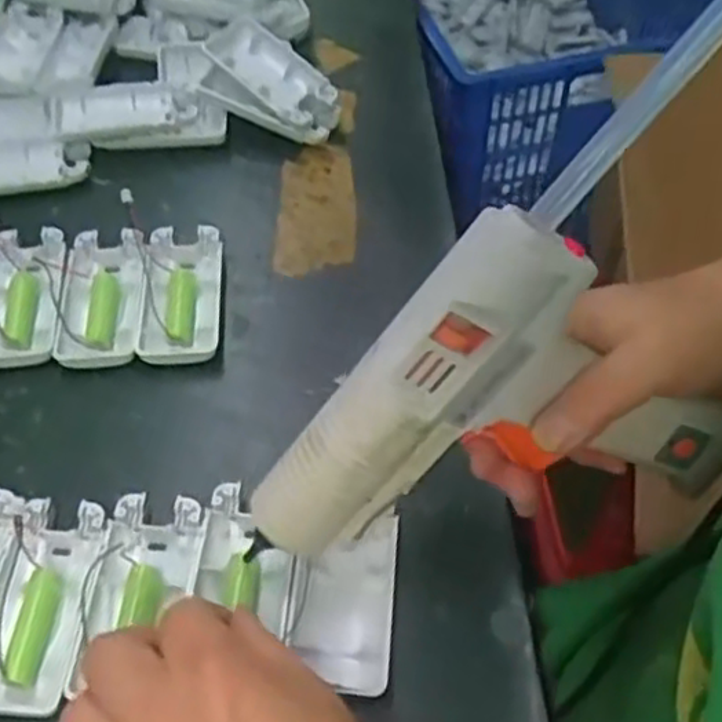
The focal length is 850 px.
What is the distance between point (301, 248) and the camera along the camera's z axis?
529 millimetres

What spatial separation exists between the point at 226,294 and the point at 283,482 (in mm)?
181

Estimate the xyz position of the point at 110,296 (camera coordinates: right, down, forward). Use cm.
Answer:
(-14.6, -3.7, 49.1)

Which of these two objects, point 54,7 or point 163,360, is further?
point 54,7

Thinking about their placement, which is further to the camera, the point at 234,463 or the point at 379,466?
the point at 234,463

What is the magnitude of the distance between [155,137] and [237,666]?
0.387 m

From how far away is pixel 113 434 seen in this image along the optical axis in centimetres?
45.3

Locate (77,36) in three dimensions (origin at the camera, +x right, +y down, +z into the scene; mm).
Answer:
(-218, -250, 639)

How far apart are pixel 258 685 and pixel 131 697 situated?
45 mm

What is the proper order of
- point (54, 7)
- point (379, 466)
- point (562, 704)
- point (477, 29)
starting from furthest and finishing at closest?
point (477, 29) → point (54, 7) → point (562, 704) → point (379, 466)

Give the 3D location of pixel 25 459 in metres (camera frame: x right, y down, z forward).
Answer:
(-0.175, 0.051, 0.442)

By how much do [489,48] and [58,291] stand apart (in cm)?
138.9

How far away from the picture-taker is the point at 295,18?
2.045ft

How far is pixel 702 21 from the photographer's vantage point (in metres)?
0.270

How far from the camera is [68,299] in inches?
19.07

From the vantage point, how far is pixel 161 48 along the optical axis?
1.996ft

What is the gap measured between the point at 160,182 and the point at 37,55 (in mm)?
166

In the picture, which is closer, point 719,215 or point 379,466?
point 379,466

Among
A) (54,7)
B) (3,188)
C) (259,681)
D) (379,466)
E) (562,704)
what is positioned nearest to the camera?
(259,681)

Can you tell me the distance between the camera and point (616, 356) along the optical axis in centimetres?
32.9

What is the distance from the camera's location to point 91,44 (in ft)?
2.069

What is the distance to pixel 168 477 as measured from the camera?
43.5cm

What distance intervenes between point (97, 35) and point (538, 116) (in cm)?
80.6
